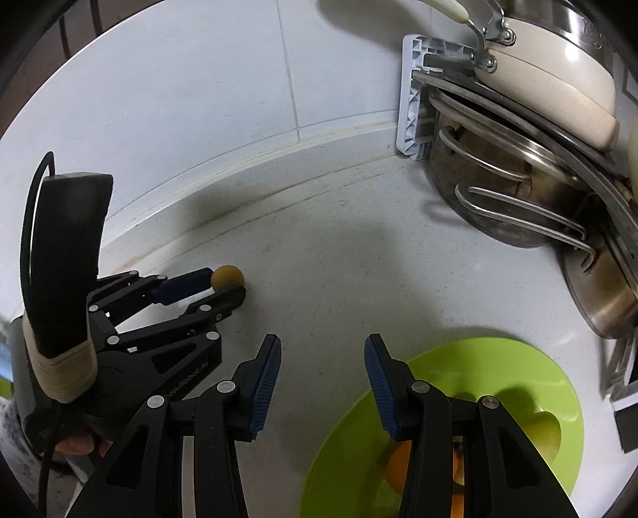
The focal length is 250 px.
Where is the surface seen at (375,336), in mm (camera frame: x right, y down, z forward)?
(26, 30, 114)

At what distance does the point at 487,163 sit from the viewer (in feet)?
0.452

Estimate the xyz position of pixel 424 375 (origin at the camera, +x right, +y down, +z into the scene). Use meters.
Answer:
(0.063, 0.062, 0.132)

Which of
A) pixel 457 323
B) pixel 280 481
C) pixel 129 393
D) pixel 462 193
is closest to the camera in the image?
pixel 129 393

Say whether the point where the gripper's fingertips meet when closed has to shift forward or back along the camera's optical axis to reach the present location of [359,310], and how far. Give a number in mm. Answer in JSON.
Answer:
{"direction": "forward", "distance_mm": 51}

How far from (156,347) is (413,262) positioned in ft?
0.645

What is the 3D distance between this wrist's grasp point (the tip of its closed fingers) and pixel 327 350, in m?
0.040

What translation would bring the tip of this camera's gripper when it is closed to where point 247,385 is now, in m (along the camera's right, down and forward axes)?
(-0.029, 0.005, -0.049)

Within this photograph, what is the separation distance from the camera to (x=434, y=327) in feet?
0.547

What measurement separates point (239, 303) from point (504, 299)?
0.222 m

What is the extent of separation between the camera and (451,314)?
171 mm

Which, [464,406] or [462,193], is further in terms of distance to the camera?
[462,193]

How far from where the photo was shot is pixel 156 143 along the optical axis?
0.549 ft

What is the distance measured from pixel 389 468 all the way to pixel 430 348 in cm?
8.9

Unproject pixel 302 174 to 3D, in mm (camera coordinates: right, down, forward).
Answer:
(-23, -111, 259)

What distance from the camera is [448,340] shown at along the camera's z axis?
0.524ft

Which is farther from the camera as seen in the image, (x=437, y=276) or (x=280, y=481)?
(x=437, y=276)

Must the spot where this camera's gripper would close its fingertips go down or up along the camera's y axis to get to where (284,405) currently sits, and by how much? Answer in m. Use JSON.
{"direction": "down", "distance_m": 0.051}

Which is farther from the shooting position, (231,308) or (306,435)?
(231,308)

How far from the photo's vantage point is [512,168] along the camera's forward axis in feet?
0.443

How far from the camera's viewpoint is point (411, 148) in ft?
0.872

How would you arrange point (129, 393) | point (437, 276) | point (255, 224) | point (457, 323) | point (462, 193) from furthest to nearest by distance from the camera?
point (255, 224) > point (437, 276) > point (457, 323) > point (462, 193) > point (129, 393)

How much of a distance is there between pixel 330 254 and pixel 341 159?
5.10 inches

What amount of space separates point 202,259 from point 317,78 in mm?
216

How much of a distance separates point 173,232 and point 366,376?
0.787 ft

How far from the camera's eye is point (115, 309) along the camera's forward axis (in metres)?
0.118

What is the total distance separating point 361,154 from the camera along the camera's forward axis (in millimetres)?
271
